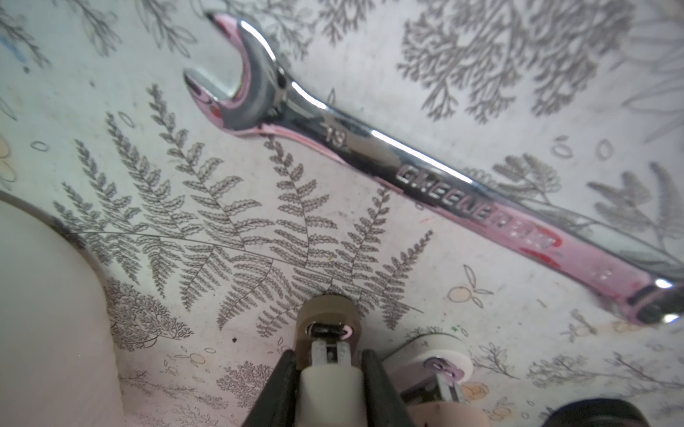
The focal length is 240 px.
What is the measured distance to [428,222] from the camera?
83mm

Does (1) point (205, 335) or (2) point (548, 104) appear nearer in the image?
(2) point (548, 104)

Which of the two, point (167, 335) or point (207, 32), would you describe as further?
point (167, 335)

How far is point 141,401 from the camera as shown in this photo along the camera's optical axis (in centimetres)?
16.7

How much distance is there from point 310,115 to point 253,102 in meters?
0.016

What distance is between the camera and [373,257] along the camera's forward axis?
91mm

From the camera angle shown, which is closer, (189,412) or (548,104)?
(548,104)

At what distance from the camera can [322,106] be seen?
0.069 m

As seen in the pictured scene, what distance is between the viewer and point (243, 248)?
0.094 metres

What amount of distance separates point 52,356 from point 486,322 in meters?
0.171

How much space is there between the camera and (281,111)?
0.069 m

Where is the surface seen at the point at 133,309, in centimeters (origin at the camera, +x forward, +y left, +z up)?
(11.8, 10.8, -4.6)

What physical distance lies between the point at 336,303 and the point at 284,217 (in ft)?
0.128

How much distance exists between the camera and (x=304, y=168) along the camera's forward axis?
7.8 centimetres

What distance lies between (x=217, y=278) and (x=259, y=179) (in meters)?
0.051

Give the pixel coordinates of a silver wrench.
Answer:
[369, 147]

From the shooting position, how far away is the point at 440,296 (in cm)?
9.7

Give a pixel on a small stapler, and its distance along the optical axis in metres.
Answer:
[327, 315], 0.093 metres

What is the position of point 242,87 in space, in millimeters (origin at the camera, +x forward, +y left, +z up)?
(67, 28, 33)
